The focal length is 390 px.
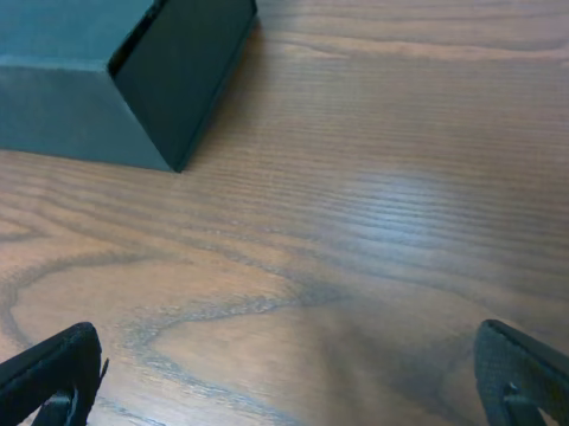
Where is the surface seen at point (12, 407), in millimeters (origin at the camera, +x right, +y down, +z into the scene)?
(-49, 35, 68)

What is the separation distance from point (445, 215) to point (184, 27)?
0.18 meters

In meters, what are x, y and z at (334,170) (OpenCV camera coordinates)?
(0.030, -0.025, 0.231)

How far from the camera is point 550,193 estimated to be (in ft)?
0.66

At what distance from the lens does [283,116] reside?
260 millimetres

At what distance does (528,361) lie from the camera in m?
0.07

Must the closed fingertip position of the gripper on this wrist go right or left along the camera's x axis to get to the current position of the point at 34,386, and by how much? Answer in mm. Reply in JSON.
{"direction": "left", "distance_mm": 47}

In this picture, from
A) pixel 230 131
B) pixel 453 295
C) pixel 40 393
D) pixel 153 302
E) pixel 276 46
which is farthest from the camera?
pixel 276 46

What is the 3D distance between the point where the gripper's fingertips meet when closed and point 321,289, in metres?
0.10

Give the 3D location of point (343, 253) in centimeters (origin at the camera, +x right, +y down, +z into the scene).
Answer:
(3.1, 2.1, 20.3)

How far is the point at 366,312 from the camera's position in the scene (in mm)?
185

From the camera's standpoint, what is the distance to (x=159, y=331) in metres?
0.20

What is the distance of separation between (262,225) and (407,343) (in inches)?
3.81

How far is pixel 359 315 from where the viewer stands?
0.18 metres

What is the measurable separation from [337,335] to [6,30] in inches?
9.32

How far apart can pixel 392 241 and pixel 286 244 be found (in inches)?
2.22

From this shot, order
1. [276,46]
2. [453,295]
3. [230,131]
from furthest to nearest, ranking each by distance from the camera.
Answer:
[276,46], [230,131], [453,295]

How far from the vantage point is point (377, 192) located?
0.716 ft

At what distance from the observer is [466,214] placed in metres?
0.20

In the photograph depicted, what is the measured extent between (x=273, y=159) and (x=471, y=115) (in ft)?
0.41

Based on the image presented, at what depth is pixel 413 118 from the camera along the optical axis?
24.1cm

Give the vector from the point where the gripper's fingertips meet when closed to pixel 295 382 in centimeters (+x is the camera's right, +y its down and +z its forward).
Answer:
(0.6, 4.3, 7.9)

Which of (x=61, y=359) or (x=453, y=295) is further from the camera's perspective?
(x=453, y=295)

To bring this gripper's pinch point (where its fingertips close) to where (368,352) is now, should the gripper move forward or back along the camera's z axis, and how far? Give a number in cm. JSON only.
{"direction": "forward", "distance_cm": 8.1}

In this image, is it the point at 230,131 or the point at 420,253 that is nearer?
the point at 420,253

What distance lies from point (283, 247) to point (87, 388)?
13.0 cm

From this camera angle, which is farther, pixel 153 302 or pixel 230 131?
pixel 230 131
